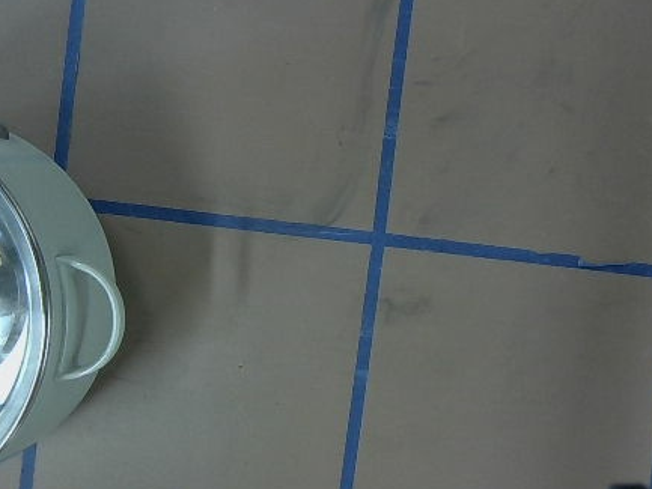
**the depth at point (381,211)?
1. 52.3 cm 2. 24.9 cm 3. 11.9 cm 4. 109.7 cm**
1

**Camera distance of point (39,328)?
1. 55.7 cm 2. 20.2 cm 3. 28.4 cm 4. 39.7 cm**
4

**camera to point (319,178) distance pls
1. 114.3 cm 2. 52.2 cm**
2

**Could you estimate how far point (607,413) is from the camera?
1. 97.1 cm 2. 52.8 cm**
2

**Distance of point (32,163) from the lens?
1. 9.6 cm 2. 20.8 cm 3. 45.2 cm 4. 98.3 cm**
3

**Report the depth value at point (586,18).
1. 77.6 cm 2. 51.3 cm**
2

